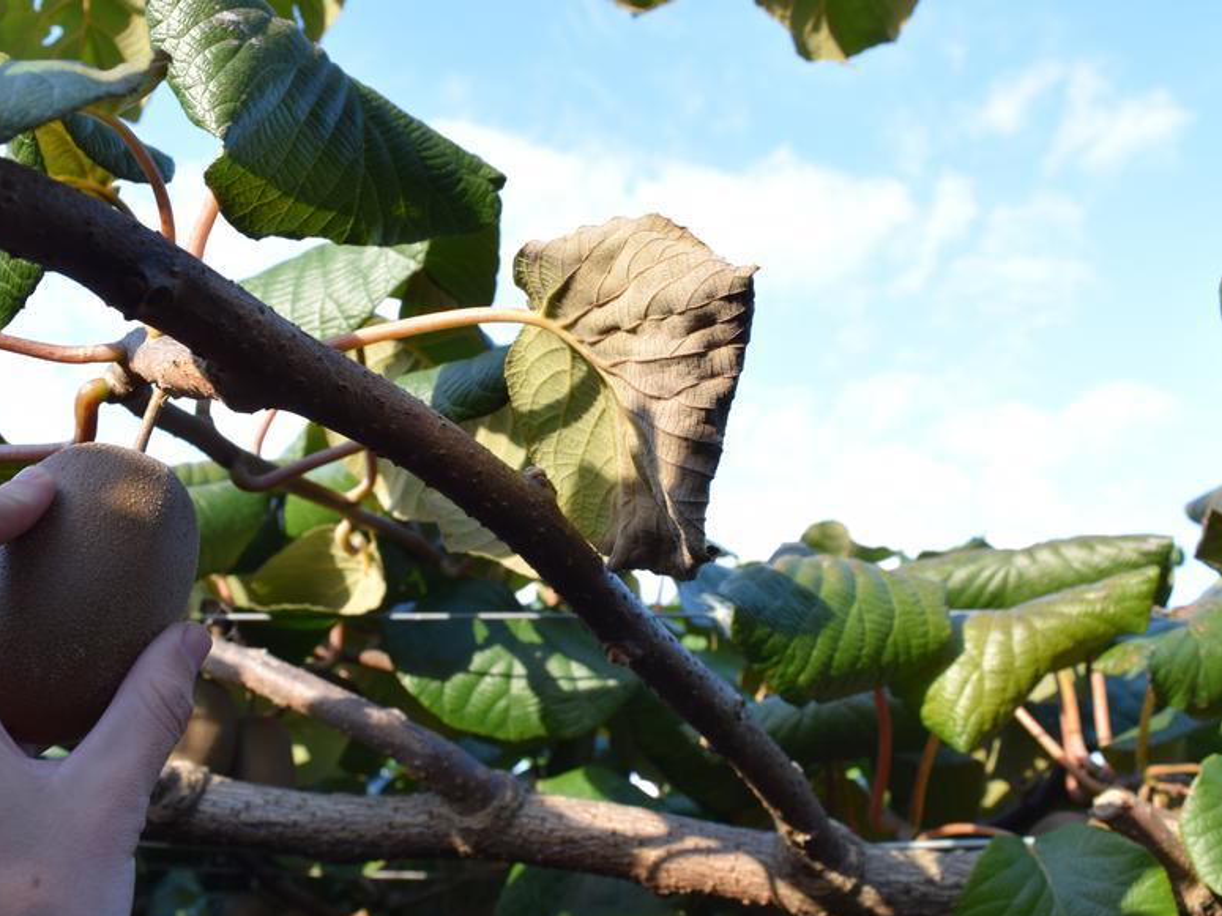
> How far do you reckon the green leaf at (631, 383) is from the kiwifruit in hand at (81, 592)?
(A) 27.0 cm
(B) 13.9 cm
B
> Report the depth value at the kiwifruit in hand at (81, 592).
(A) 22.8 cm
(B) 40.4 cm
B
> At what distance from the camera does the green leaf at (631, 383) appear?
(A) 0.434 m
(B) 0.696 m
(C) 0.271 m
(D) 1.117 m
A
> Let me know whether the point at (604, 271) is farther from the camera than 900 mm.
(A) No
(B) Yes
A
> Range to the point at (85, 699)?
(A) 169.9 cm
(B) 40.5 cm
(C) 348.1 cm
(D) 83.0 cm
B
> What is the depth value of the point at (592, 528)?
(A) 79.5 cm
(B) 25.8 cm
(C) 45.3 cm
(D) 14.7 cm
C
